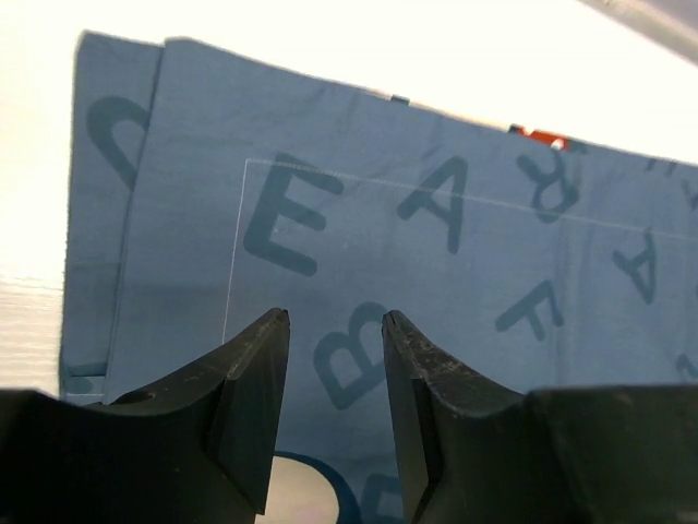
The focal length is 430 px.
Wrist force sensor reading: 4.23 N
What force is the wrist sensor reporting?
4.23 N
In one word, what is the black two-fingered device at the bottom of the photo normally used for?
Gripping
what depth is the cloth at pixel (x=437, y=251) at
26.4 centimeters
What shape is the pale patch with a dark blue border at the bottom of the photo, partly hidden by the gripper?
The visible part of it is rounded, like part of a circle.
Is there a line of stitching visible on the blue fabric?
Yes, there is.
